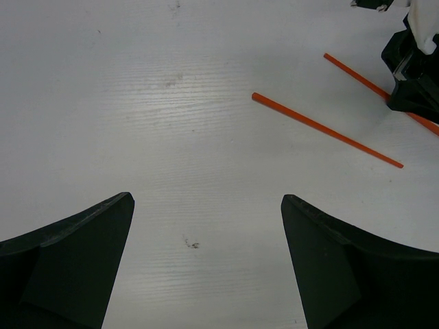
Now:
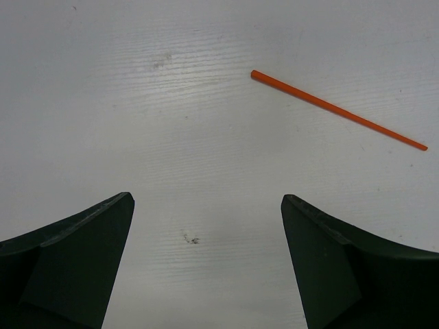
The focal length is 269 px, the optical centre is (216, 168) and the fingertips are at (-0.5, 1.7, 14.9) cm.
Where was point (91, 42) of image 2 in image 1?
[111, 61]
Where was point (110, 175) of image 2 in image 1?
[118, 181]
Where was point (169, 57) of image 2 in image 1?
[181, 77]
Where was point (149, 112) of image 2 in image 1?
[159, 124]
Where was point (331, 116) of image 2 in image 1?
[321, 135]
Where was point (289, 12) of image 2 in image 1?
[286, 45]
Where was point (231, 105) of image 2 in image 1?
[233, 122]
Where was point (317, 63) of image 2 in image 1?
[310, 89]
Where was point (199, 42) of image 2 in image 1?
[207, 67]
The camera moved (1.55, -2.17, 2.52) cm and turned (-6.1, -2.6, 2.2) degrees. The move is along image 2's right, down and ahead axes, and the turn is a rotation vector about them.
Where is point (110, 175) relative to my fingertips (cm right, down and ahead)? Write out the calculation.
Match in image 1: (118, 181)
Lens distortion: small
Without the rotation = (118, 181) rotated by (6.1, 2.6, -2.2) degrees = (132, 156)
Disparity in x = 132 - 110 = 22 px
Pixels from centre = 132 - 216 = -84 px
Depth = (focal length × move right - pixels from centre × move ahead) / disparity = (269 × 1.55 - (-84) × 2.52) / 22 = (416.95 - (-211.68)) / 22 = 628.63 / 22 = 28.6 cm
Right of the camera = (x - centre x) × depth / focal length = (110 - 216) × 28.6 / 269 = -11.3 cm
Down from the camera = (y - centre y) × depth / focal length = (175 - 168) × 28.6 / 269 = 0.7 cm
From the fingertips = (right, down, depth) - fingertips = (-11.3, 0.7, 28.6) - (-0.5, 1.7, 14.9) = (-10.8, -1.0, 13.7) cm
Between the fingers? no
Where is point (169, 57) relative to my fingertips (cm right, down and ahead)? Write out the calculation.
Match in image 1: (181, 77)
Lens distortion: small
Without the rotation = (181, 77) rotated by (6.1, 2.6, -2.2) degrees = (188, 46)
Disparity in x = 188 - 169 = 19 px
Pixels from centre = 188 - 216 = -28 px
Depth = (focal length × move right - pixels from centre × move ahead) / disparity = (269 × 1.55 - (-28) × 2.52) / 19 = (416.95 - (-70.56)) / 19 = 487.51 / 19 = 25.7 cm
Right of the camera ≈ -4.5 cm
Down from the camera ≈ -10.8 cm
From the fingertips = (right, down, depth) - fingertips = (-4.5, -10.8, 25.7) - (-0.5, 1.7, 14.9) = (-4.0, -12.5, 10.8) cm
Between the fingers? no
